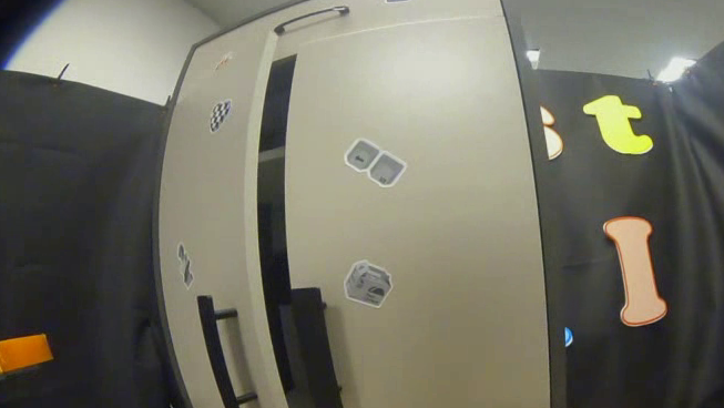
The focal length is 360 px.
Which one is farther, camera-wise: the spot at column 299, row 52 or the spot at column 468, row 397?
the spot at column 299, row 52
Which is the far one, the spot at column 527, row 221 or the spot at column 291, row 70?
the spot at column 291, row 70
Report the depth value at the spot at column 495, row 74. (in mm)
323 mm
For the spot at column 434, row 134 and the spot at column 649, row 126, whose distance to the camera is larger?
the spot at column 649, row 126
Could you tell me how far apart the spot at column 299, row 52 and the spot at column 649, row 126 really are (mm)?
1033 mm
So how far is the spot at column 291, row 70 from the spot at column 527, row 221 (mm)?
332 mm
